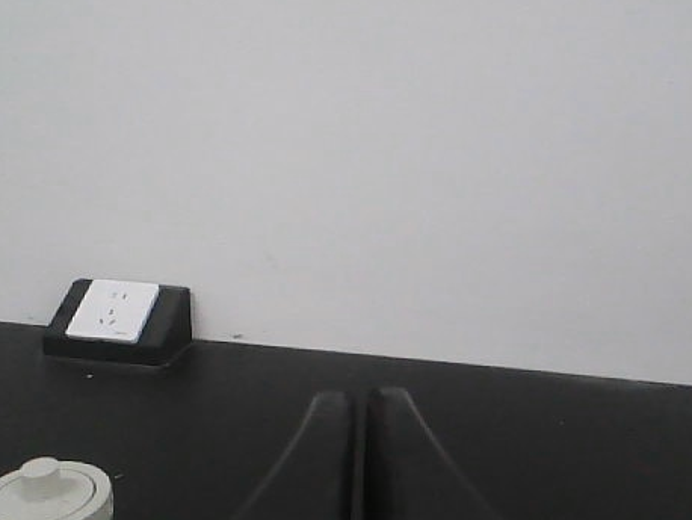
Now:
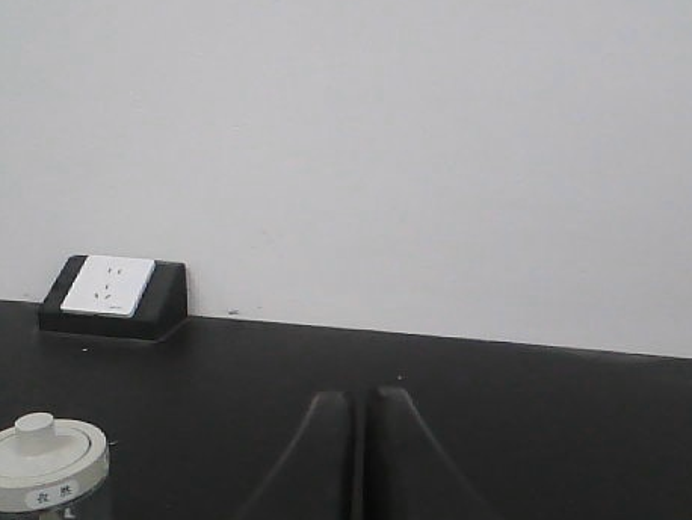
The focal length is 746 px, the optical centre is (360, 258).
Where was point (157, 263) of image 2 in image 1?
[162, 288]
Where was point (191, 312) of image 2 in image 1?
[195, 336]
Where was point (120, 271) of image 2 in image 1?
[124, 296]
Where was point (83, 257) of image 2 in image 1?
[88, 281]
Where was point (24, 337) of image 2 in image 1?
[29, 363]
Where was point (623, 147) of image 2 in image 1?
[626, 175]
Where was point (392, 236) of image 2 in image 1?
[395, 262]
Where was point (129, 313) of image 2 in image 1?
[133, 339]
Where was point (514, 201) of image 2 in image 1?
[517, 228]
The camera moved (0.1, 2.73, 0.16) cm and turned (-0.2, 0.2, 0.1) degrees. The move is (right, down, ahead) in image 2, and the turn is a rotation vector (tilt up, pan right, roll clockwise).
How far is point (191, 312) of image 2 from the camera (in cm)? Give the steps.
Match in image 1: (195, 336)
Lens distortion: small
Corrected for the turn = (195, 336) rotated by (0.2, -0.2, -0.1) degrees = (192, 334)
Shift in y = 334 - 312 = 22 px
Pixels from centre = 334 - 258 = 76 px
Depth = (focal length × move down - pixels from centre × move ahead) / shift = (746 × 2.73 - 76 × 0.16) / 22 = (2036.58 - 12.16) / 22 = 2024.42 / 22 = 92.0 cm
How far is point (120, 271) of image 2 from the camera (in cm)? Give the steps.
Match in image 1: (124, 296)
Lens distortion: small
Corrected for the turn = (124, 296) rotated by (0.2, -0.2, -0.1) degrees = (121, 294)
Shift in y = 294 - 271 = 23 px
Pixels from centre = 294 - 258 = 36 px
Depth = (focal length × move down - pixels from centre × move ahead) / shift = (746 × 2.73 - 36 × 0.16) / 23 = (2036.58 - 5.76) / 23 = 2030.82 / 23 = 88.3 cm
